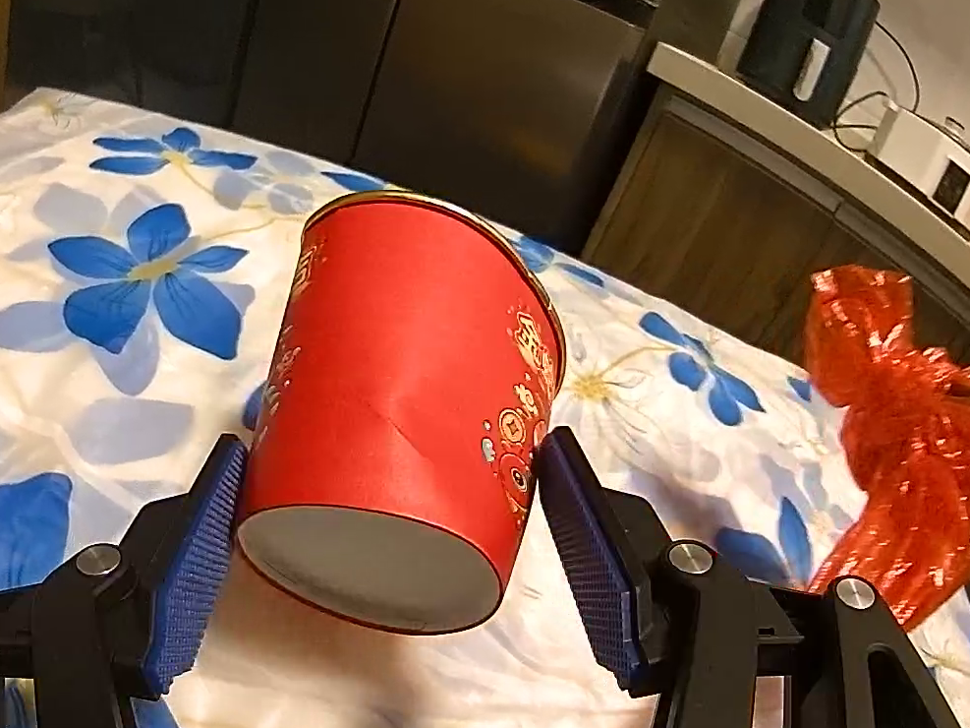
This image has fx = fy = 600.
What depth does the camera see the red paper cup at pixel x=422, y=351 at? Answer in inches. A rough figure will do. 4 inches.
What's the grasp width for the red paper cup at pixel x=422, y=351? Answer in inches. A rough figure will do. 2 inches.
